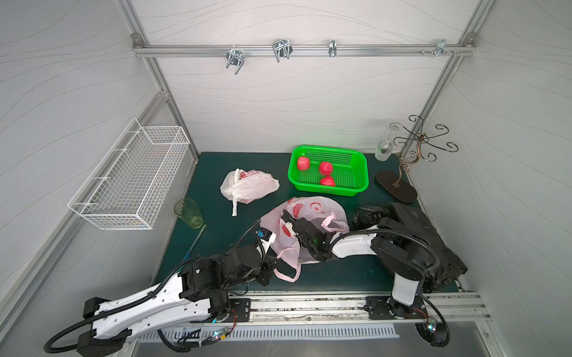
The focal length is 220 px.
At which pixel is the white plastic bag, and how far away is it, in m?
(246, 187), 0.948 m
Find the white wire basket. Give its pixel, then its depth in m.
(149, 159), 0.779 m
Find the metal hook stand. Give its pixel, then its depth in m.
(422, 139), 0.856 m
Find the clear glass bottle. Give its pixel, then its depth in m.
(384, 150), 0.972 m
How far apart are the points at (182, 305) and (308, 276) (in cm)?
46.4
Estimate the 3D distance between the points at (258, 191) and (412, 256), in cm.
64.8
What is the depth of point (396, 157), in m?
1.258
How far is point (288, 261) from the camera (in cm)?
72.9
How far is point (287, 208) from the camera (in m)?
0.841
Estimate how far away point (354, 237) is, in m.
0.592
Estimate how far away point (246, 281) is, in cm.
56.2
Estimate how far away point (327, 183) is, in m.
1.024
